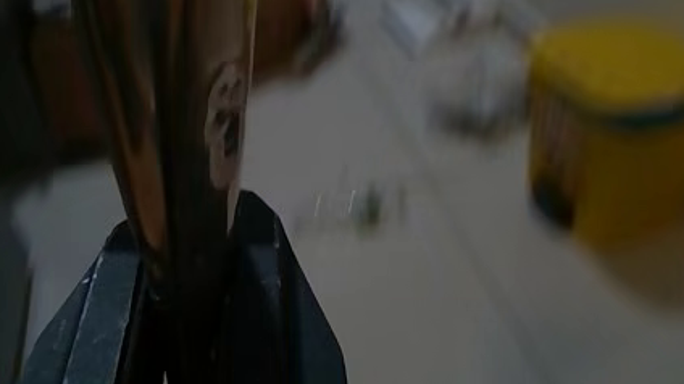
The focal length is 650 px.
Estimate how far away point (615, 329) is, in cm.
86.7
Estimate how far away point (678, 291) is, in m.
0.894
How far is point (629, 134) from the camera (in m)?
0.833
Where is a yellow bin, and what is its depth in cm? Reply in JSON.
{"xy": [634, 99], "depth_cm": 81.5}
